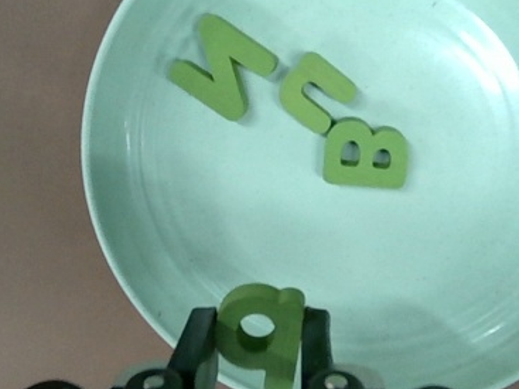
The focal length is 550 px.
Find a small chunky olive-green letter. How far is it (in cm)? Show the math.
Pixel: (314, 72)
Opposite edges: (295, 117), (335, 68)
Span in pixels = sqrt((335 - 295)^2 + (117 - 68)^2) = 63 px
Actual span ≈ 2.3 cm
Depth = focal length * actual span / span in pixels = 550 * 2.3 / 63 = 20.1 cm
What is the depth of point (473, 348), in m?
0.211
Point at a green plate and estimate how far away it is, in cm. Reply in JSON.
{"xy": [478, 34], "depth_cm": 19.8}
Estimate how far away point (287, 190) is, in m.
0.217
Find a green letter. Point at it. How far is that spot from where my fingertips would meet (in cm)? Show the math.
Where the fingertips would meet: pixel (258, 357), depth ≈ 16.4 cm
Green letter: pixel (218, 88), depth ≈ 20.2 cm
Forward = object depth - fingertip depth = 20.2 - 16.4 = 3.8 cm
Right of the fingertips ≈ -1.7 cm
Down from the fingertips ≈ -8.5 cm
Total distance = sqrt(forward^2 + right^2 + down^2) = sqrt(3.8^2 + (-1.7)^2 + (-8.5)^2) = 9.5 cm
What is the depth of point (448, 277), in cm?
21.7
